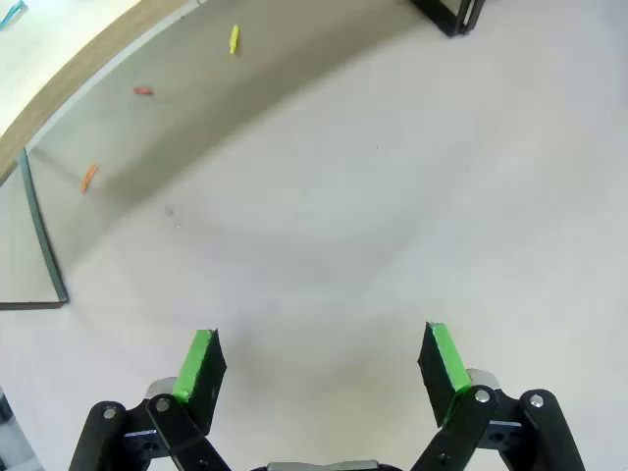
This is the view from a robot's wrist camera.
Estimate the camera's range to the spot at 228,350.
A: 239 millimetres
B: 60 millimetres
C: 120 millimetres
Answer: A
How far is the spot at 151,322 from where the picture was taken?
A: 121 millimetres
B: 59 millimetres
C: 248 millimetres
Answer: C
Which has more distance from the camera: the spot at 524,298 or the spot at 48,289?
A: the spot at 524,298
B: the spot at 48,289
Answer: B
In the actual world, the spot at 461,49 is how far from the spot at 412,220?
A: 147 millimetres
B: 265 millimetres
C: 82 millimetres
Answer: A
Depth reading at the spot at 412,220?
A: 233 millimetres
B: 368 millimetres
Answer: A
